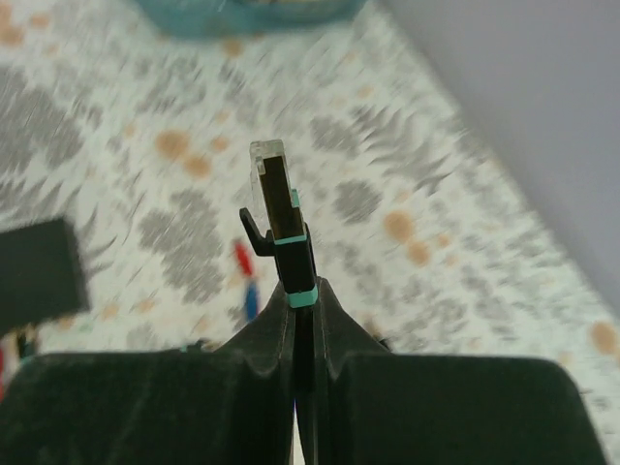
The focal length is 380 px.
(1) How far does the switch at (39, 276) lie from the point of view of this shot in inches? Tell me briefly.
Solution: 14.3 in.
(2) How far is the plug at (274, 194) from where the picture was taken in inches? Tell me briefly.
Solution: The camera is 3.5 in from the plug at (274, 194).
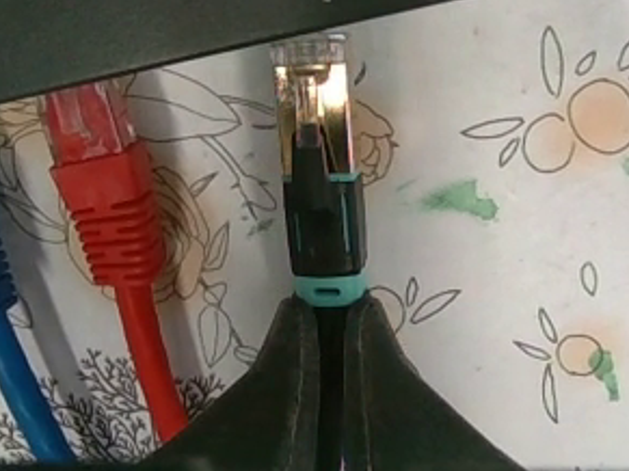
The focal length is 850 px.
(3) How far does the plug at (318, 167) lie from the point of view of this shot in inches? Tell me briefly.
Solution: 5.1 in.
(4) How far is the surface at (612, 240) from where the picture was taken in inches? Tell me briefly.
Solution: The camera is 5.7 in from the surface at (612, 240).
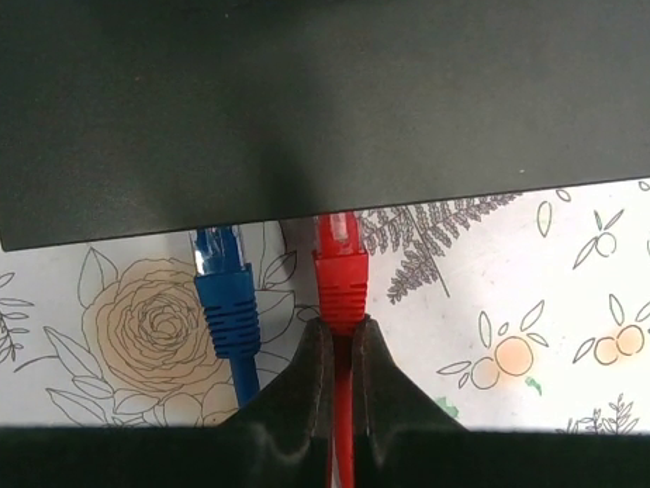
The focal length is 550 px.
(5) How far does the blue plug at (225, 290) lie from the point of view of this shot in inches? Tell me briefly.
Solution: 5.3 in.
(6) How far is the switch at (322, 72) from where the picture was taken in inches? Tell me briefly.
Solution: The camera is 4.5 in from the switch at (322, 72).
